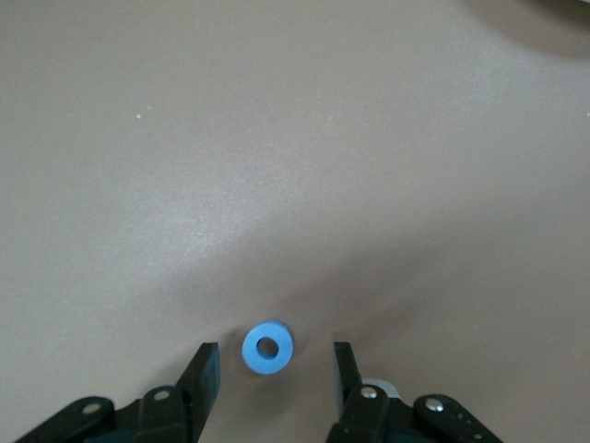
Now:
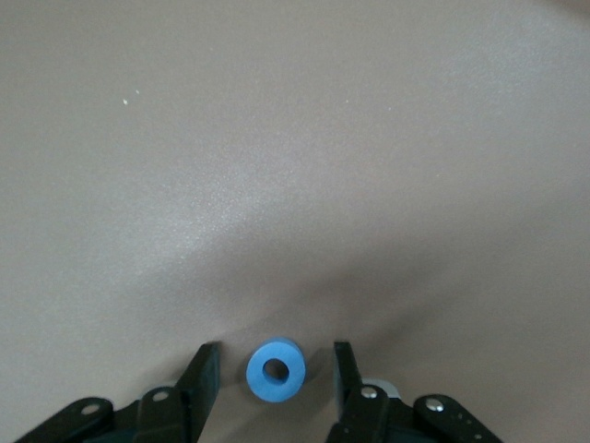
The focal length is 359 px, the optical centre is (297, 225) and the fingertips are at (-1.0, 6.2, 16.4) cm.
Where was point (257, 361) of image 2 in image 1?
[251, 339]
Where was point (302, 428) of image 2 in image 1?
[290, 397]
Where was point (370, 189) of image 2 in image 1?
[349, 193]
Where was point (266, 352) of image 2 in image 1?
[259, 332]
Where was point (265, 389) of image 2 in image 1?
[258, 363]
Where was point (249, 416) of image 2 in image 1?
[244, 387]
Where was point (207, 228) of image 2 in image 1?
[209, 225]
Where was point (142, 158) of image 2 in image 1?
[152, 164]
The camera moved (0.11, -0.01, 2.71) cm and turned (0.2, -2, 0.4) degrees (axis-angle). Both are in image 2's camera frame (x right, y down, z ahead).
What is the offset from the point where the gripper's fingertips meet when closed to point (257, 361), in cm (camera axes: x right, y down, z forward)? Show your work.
Match in image 1: (251, 339)
Lens distortion: small
With the camera's turn undone = (251, 339) rotated by (-0.2, 2, -0.4) degrees = (264, 340)
Parallax in y = 340 − 361 = -21 px
Pixels from centre = 340 − 225 = 115 px
Depth = (focal length × move down − pixels from centre × move ahead) / parallax = (359 × (-0.01) − 115 × 2.71) / (-21) = (-3.59 − 311.65) / (-21) = -315.24 / (-21) = 15.0 cm
Right of the camera = (x − centre x) × depth / focal length = (257 − 297) × 15.0 / 359 = -1.7 cm
Down from the camera = (y − centre y) × depth / focal length = (361 − 225) × 15.0 / 359 = 5.7 cm
From the fingertips = (right, down, depth) − fingertips = (-1.7, 5.7, 15.0) − (-1.0, 6.2, 16.4) = (-0.7, -0.5, -1.4) cm
Between the fingers? yes
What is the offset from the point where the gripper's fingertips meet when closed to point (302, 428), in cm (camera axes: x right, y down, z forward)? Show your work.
Match in image 1: (290, 397)
Lens distortion: small
With the camera's turn undone = (290, 397) rotated by (-0.2, 2, -0.4) degrees = (304, 399)
Parallax in y = 399 − 428 = -29 px
Pixels from centre = 399 − 225 = 174 px
Depth = (focal length × move down − pixels from centre × move ahead) / parallax = (359 × (-0.01) − 174 × 2.71) / (-29) = (-3.59 − 471.54) / (-29) = -475.13 / (-29) = 16.4 cm
Right of the camera = (x − centre x) × depth / focal length = (302 − 297) × 16.4 / 359 = 0.2 cm
Down from the camera = (y − centre y) × depth / focal length = (428 − 225) × 16.4 / 359 = 9.3 cm
From the fingertips = (right, down, depth) − fingertips = (0.2, 9.3, 16.4) − (-1.0, 6.2, 16.4) = (1.2, 3.1, 0.0) cm
Between the fingers? no
